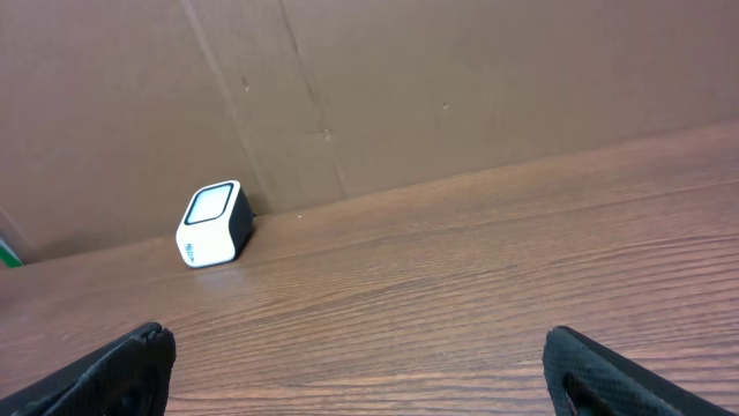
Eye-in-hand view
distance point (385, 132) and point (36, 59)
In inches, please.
24.0
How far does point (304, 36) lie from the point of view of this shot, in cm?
55.0
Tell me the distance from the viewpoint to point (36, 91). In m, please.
0.664
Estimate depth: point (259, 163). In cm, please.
66.0
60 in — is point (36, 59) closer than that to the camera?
Yep
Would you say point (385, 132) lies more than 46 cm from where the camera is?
Yep
